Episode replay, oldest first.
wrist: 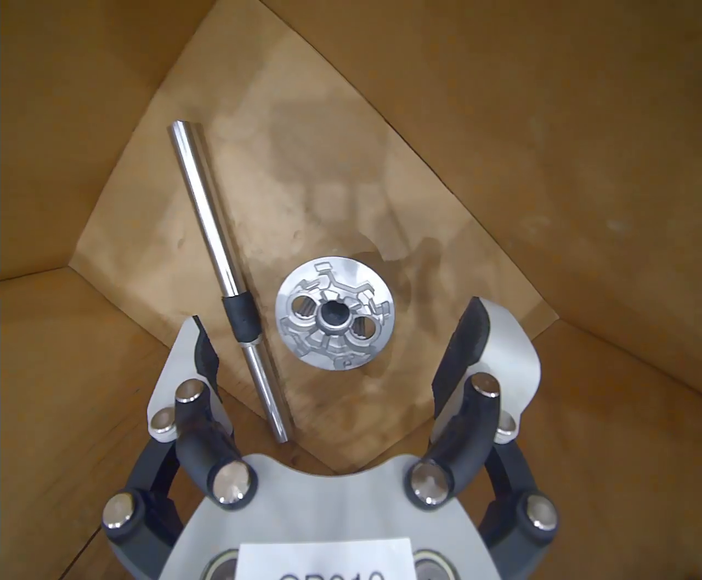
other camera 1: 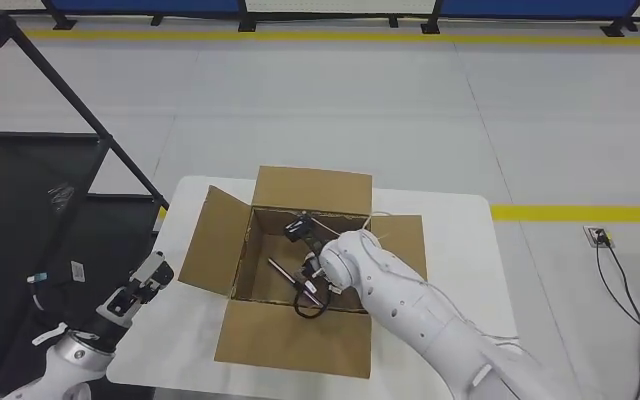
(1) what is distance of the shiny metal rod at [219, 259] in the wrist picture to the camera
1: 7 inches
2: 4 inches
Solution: 1
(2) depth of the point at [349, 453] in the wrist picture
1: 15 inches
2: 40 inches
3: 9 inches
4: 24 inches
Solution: 3
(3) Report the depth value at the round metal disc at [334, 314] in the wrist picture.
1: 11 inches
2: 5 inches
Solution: 2
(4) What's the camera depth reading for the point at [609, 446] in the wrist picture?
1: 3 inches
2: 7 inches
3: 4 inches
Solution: 3
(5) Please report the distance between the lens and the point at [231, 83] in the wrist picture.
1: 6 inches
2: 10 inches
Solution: 1
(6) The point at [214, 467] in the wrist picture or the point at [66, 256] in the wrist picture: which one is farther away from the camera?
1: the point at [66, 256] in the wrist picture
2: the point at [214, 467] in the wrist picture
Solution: 1
